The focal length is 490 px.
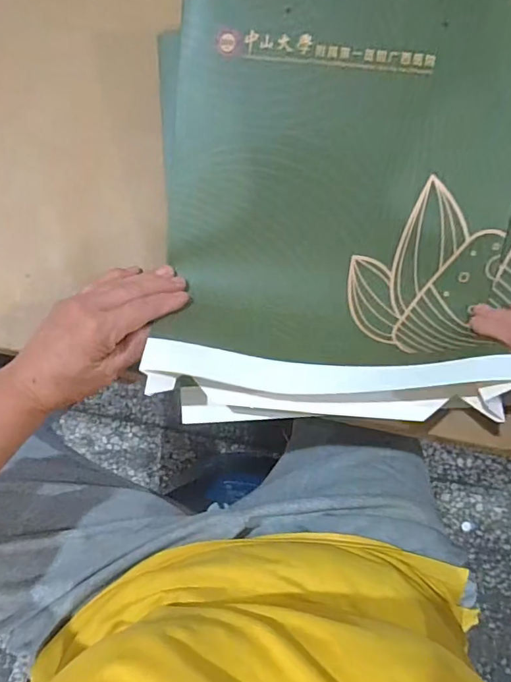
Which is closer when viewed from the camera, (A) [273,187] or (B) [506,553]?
(A) [273,187]

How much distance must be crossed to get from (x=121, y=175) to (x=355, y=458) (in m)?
0.37

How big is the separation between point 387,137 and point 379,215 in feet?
0.18

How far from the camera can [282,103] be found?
0.40 metres

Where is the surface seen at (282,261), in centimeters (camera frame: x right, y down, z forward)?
(2.1, -6.3, 42.2)

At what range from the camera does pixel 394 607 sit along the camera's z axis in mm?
347

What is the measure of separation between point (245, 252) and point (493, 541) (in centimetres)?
100.8

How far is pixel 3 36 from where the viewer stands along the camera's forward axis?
0.45 m

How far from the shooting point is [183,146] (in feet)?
1.33

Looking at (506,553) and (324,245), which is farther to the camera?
(506,553)

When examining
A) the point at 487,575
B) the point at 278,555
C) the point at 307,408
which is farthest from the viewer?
the point at 487,575

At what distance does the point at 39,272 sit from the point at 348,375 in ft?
0.92

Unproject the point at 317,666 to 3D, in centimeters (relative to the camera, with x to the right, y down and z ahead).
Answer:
(3.0, 15.6, 21.6)

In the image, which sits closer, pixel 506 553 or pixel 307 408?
pixel 307 408

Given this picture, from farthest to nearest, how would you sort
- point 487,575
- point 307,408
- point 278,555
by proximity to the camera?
point 487,575
point 307,408
point 278,555

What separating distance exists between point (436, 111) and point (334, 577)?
1.184ft

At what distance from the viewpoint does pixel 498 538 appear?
1.09 metres

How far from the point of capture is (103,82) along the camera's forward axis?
17.76 inches

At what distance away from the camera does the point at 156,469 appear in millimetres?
1078

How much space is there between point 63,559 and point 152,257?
278 mm

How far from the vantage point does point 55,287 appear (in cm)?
42.2

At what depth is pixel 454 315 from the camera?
0.42 m

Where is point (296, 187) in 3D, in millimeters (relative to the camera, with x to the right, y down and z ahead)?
(31, -119, 413)
